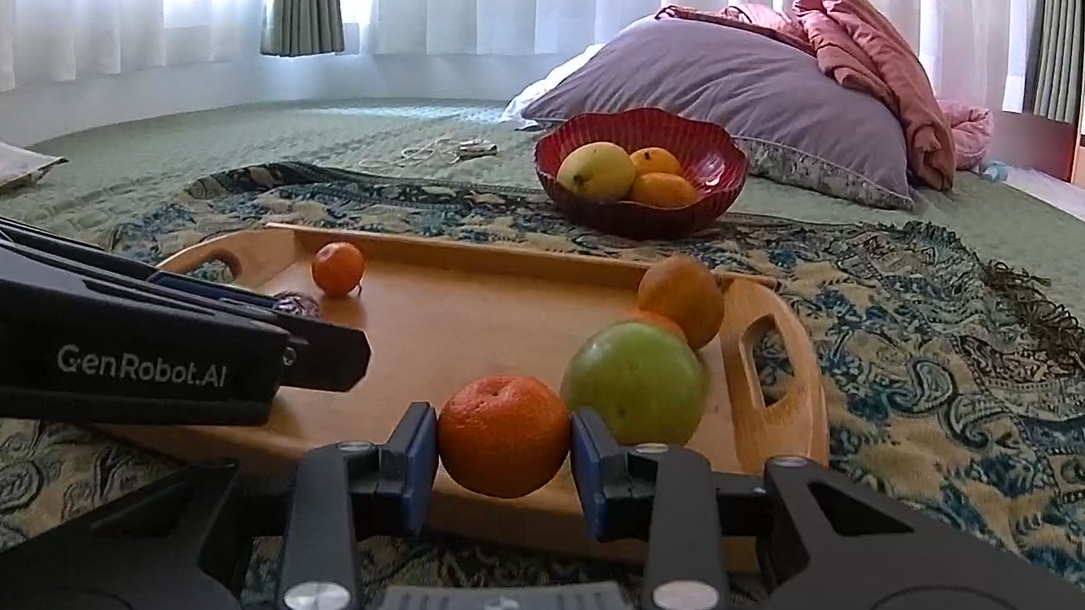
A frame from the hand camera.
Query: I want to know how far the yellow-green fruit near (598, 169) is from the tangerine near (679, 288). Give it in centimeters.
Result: They're about 28.3 cm apart.
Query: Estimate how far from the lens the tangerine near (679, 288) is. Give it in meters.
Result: About 0.318 m from the camera.
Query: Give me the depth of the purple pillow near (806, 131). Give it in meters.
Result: Around 0.845 m.
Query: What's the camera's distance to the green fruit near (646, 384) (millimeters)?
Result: I'd say 218 mm.
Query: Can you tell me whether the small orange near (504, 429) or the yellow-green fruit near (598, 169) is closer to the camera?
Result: The small orange is nearer the lens.
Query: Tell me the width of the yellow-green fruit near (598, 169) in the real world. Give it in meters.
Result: 0.067 m wide.
